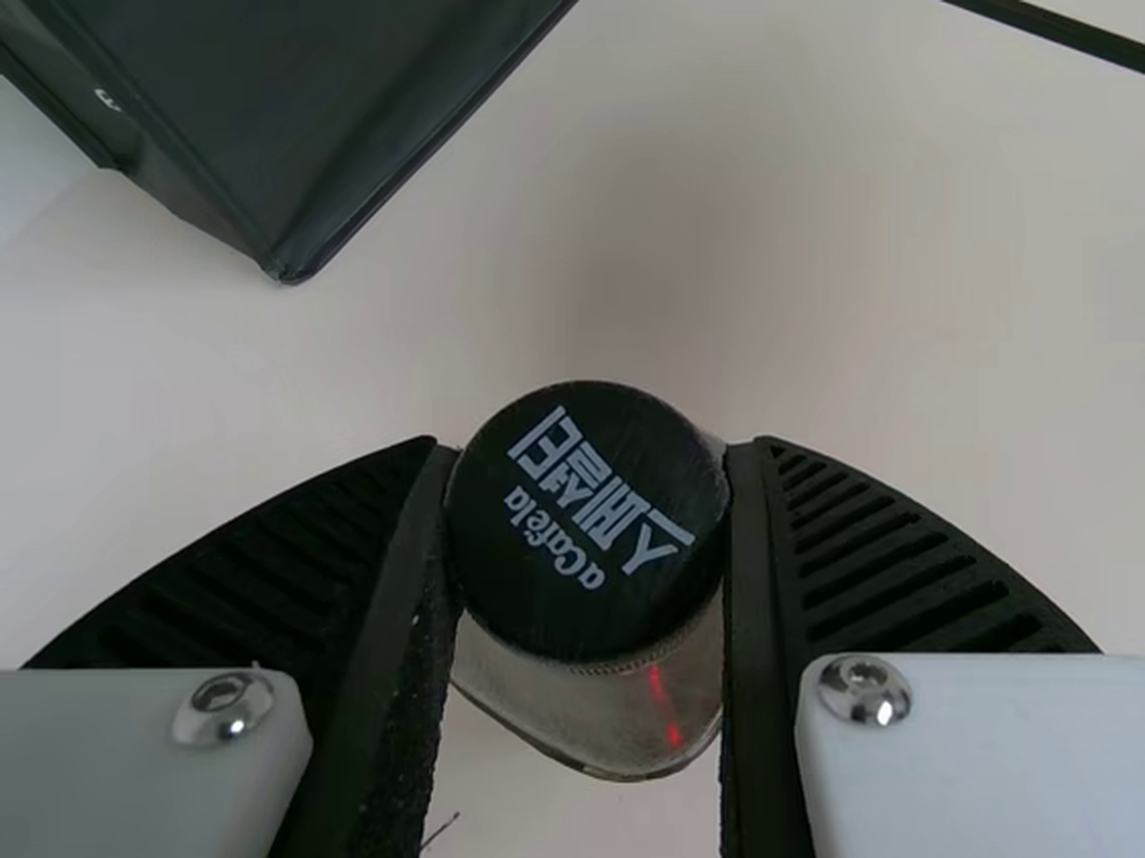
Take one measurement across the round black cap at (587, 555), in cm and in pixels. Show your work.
True size ≈ 3.9 cm
Edge pixels: (587, 383), (587, 661)
Apparent size = 661 − 383 = 278 px
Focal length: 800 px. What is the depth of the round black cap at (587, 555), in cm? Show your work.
Distance from the camera = focal length × true size / apparent size = 800 × 3.9 / 278 = 11.2 cm
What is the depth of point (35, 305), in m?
0.327
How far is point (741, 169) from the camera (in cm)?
33.0
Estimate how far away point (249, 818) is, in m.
0.059
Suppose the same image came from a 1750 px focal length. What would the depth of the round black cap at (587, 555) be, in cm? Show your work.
Distance from the camera = focal length × true size / apparent size = 1750 × 3.9 / 278 = 24.6 cm
